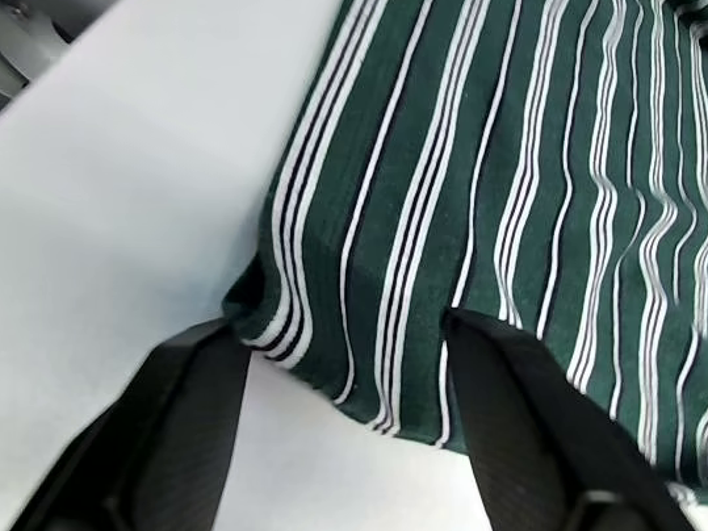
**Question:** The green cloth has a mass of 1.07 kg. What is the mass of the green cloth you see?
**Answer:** 1.07 kg

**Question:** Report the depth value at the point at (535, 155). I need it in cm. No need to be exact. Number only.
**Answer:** 17

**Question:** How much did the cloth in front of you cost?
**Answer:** Can't tell from the photo.

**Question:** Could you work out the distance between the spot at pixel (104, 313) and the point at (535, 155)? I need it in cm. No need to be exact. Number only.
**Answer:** 16

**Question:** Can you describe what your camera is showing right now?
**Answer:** I see a dark green cloth with white and black stripes, slightly rumpled, lying on a plain white surface. My two black gripper fingers reach in from the bottom edge, close to the cloth. Part of a grey object is visible in the top left corner.

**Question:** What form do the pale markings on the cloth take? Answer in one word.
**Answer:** Stripes

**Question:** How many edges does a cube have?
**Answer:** 12 edges

